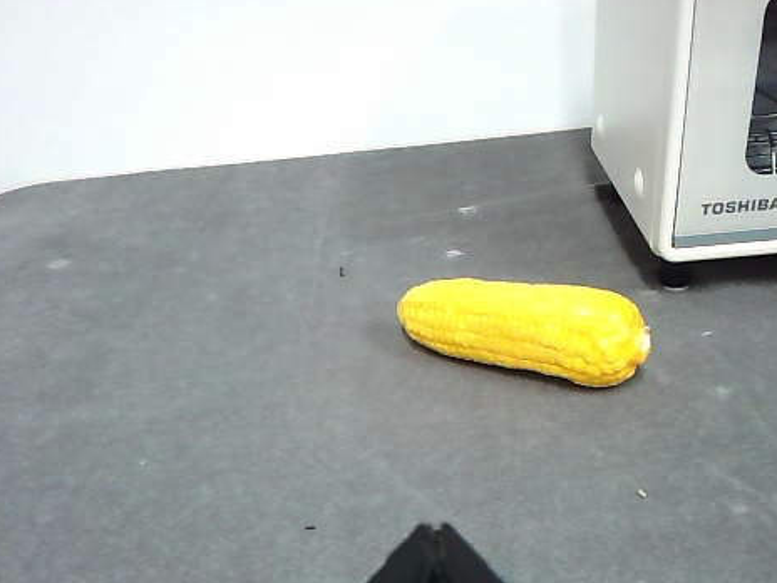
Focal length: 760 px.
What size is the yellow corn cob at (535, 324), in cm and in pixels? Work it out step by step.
True span ≈ 13.2 cm
Endpoints: (402, 296), (649, 349)
Apparent span = sqrt((649 - 402)^2 + (349 - 296)^2) = 253 px
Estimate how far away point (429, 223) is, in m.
0.56
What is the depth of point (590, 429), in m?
0.34
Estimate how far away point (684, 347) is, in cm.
38.8
